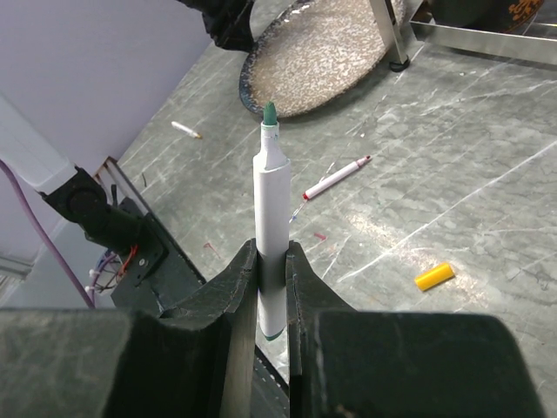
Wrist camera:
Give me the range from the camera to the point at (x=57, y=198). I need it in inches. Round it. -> around 17 inches
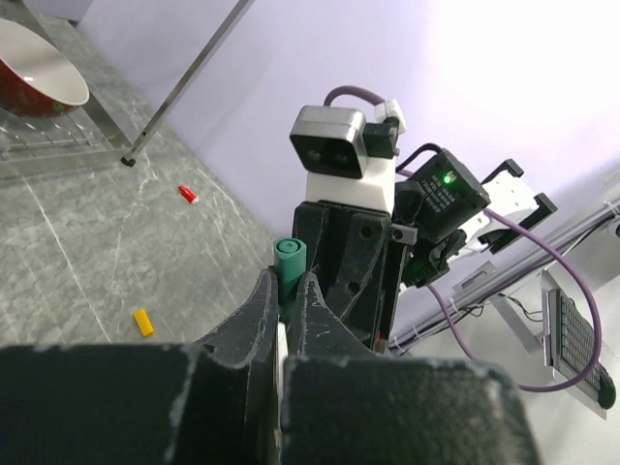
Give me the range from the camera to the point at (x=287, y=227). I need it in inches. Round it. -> around 35 inches
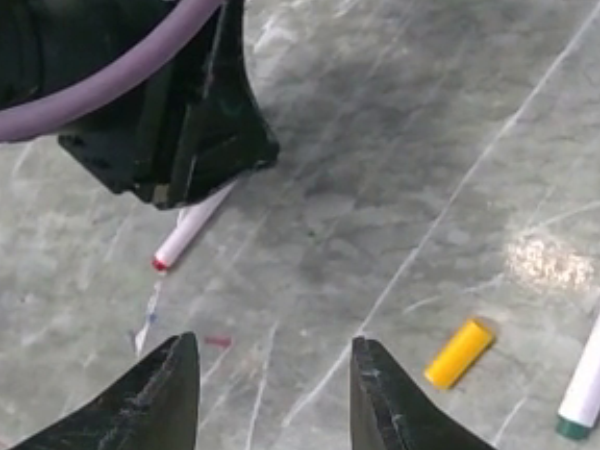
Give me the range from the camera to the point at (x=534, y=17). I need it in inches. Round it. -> around 14 inches
